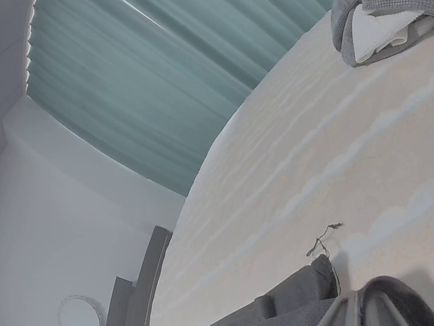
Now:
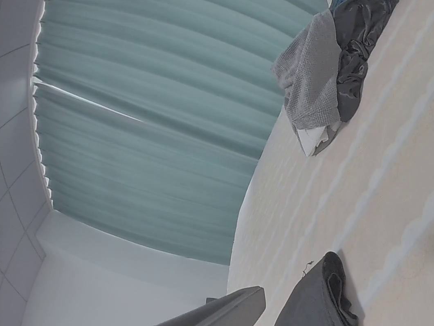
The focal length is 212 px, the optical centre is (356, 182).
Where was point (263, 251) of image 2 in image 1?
[233, 188]
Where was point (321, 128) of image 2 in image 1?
[412, 15]
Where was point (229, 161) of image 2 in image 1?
[219, 84]
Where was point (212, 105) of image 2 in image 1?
[222, 15]
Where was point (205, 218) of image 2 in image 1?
[175, 139]
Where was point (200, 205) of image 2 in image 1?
[174, 124]
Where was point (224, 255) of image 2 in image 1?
[181, 184]
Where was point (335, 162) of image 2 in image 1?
[420, 70]
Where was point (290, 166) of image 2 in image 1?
[305, 84]
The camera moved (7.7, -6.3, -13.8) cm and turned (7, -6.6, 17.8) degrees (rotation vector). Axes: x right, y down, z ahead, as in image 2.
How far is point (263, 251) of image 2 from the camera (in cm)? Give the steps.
In image 1: (233, 188)
Lens distortion: too large to triangulate
Depth ≈ 52.8 cm
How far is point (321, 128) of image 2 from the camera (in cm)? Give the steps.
In image 1: (412, 15)
Lens distortion: too large to triangulate
Depth ≈ 31.2 cm
